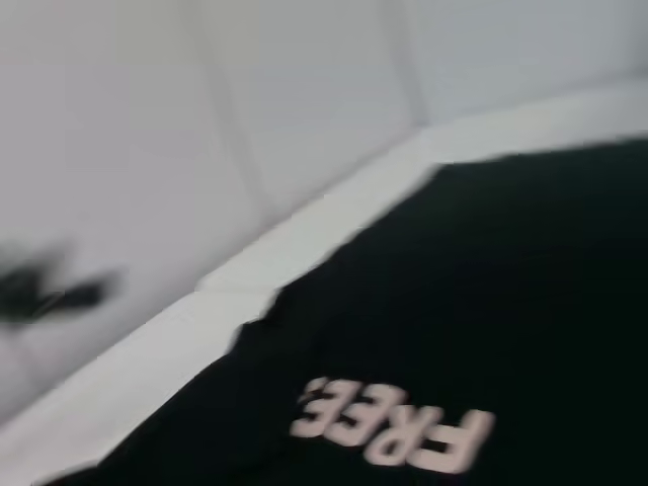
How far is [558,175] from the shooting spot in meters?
0.669

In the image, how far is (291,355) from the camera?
54.5 cm

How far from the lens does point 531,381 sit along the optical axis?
372 millimetres

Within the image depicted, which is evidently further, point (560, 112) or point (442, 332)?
point (560, 112)

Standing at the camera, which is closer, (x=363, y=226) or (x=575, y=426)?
(x=575, y=426)

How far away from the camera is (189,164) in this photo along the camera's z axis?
910 mm

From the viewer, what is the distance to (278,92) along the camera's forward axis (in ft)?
3.295

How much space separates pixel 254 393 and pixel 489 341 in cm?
20.0

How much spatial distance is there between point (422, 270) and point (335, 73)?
0.592m

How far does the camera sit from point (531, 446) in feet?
1.070

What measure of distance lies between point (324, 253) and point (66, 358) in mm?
369

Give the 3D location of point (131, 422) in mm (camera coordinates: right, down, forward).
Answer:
(-185, 166, 576)

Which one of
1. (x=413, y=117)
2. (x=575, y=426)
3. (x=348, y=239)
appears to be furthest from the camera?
(x=413, y=117)

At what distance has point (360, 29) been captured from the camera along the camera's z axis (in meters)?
1.107

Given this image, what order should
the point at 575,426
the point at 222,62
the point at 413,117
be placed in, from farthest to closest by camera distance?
the point at 413,117, the point at 222,62, the point at 575,426

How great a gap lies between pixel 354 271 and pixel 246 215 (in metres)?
0.364

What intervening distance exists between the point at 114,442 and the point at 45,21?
53.1 centimetres

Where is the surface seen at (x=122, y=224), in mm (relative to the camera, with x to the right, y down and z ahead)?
(-287, -28, 850)

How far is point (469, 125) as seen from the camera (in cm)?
107.2

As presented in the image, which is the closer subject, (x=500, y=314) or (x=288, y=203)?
(x=500, y=314)

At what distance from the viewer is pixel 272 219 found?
101.2 centimetres

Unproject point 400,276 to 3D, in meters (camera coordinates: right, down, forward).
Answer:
(0.069, 0.032, 0.600)

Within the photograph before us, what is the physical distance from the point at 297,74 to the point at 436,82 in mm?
281
